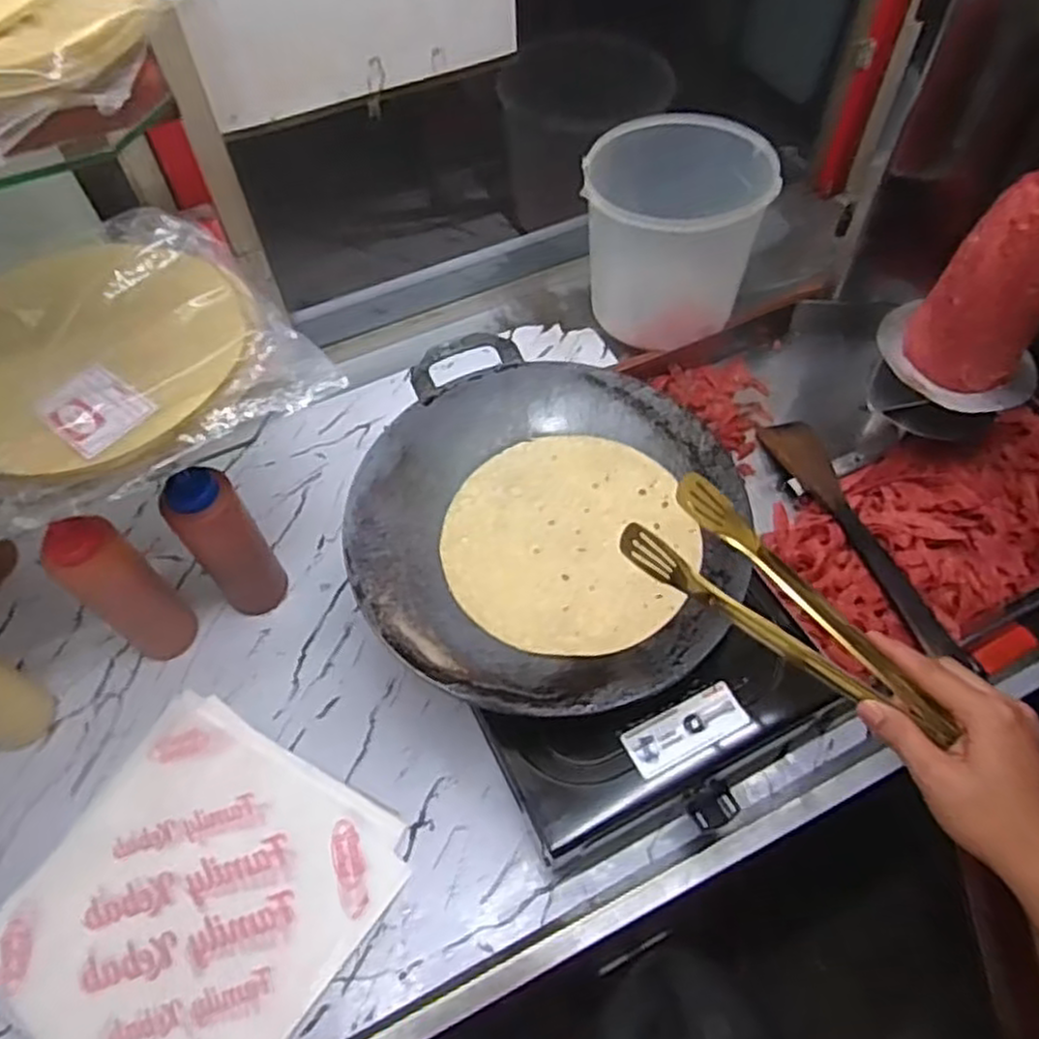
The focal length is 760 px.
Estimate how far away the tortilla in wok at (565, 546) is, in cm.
62.6
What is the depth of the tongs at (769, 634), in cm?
51.6
